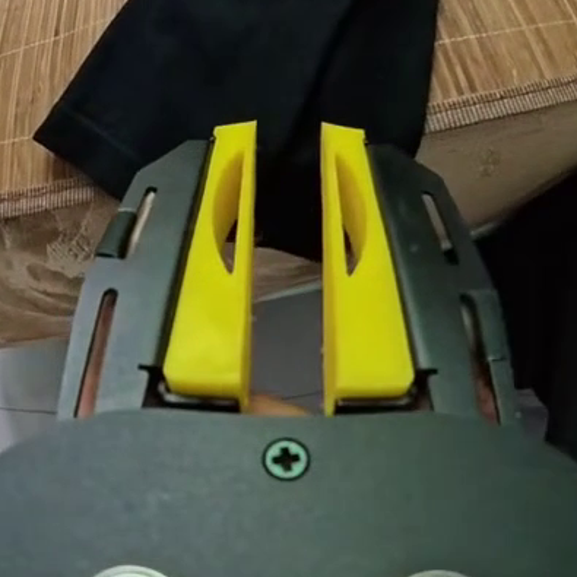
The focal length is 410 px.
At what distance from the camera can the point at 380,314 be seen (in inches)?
3.14

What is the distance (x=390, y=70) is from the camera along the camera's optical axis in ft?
0.64

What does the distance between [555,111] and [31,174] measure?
13.02 inches

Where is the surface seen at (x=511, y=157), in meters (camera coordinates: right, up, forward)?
(0.148, 0.076, 0.238)

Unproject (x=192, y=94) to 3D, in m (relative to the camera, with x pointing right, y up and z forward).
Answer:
(-0.053, 0.101, 0.200)

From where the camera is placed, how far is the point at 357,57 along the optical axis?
0.19 meters

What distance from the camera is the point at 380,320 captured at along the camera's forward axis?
0.260 ft

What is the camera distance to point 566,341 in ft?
0.92

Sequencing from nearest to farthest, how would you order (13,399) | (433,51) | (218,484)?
(218,484) < (433,51) < (13,399)

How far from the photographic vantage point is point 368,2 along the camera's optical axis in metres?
0.19

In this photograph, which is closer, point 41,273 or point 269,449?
point 269,449

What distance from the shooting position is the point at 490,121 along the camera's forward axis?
20.3 cm

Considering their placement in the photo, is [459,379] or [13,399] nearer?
[459,379]

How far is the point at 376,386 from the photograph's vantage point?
0.07 meters

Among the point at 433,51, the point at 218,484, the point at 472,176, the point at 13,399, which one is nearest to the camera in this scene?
the point at 218,484

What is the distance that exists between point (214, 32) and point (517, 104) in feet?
0.60

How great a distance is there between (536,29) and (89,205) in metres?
0.30

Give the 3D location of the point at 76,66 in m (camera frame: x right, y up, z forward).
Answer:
(-0.144, 0.136, 0.224)

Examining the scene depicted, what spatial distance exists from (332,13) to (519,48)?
0.12m

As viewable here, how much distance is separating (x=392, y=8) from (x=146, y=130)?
0.523ft

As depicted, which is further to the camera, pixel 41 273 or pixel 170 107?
pixel 41 273

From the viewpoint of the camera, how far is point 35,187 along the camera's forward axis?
225mm
